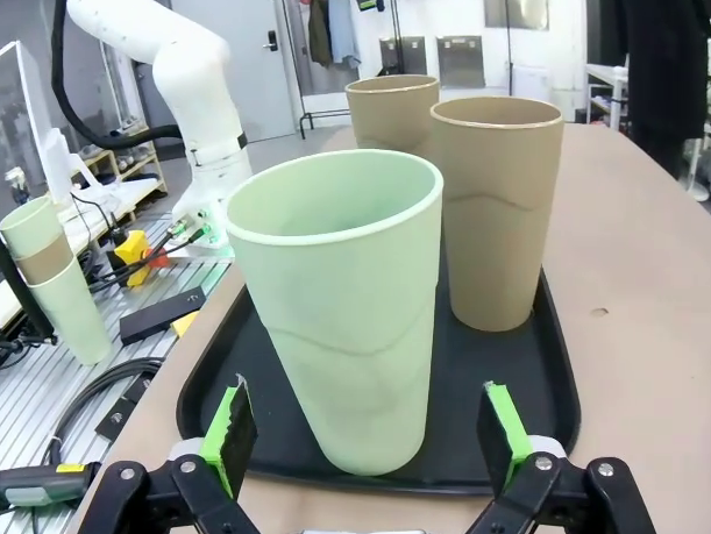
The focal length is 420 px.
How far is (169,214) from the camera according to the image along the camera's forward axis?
97.4 cm

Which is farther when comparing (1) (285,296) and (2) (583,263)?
(2) (583,263)

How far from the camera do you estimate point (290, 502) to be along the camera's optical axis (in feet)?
0.702

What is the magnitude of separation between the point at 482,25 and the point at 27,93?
12.296 feet

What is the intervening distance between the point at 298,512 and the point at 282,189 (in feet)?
0.571

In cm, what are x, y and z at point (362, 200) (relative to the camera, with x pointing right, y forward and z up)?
(0.3, 20.3, 3.2)

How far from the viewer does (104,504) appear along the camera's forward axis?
0.075 meters

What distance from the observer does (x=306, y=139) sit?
3.940 meters

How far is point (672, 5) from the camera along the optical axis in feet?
3.972

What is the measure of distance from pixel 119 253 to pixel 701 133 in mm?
2337

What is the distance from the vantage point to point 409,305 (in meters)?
0.154

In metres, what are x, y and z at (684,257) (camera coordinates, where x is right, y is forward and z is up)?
(0.347, 0.351, 0.014)

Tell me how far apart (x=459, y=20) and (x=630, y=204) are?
143.22 inches

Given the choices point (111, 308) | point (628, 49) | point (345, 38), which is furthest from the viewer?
point (345, 38)

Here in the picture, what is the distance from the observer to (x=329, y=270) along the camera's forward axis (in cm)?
13.3

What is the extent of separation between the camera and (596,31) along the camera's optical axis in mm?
3135

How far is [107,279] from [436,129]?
69.4 centimetres

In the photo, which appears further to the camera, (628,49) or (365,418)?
(628,49)

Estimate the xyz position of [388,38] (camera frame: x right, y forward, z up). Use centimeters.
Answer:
(29.5, 350.6, 210.5)

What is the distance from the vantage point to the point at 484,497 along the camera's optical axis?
0.199 metres

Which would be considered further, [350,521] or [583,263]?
[583,263]

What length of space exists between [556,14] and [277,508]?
4.279m

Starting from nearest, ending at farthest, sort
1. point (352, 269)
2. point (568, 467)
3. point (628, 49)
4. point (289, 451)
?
point (568, 467)
point (352, 269)
point (289, 451)
point (628, 49)
